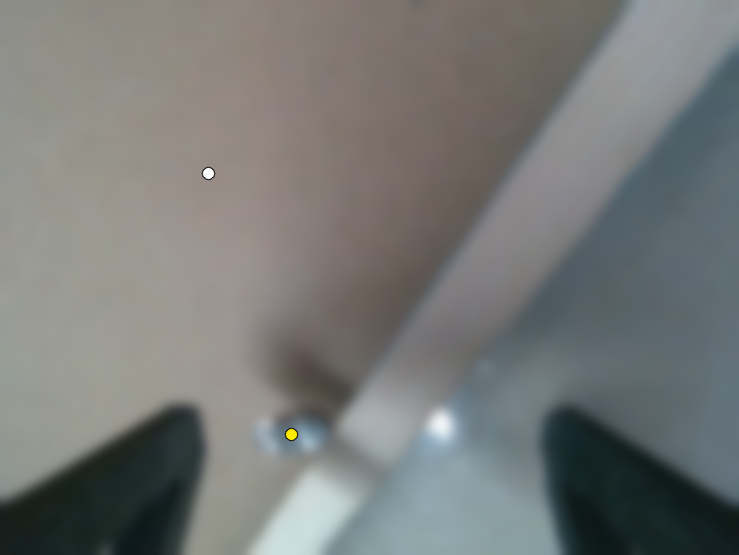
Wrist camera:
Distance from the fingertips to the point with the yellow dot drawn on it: 3.4 cm.
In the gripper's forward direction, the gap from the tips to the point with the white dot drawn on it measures 4.3 cm.
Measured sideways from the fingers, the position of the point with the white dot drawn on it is 4.2 cm to the left.
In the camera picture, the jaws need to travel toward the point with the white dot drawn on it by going up.
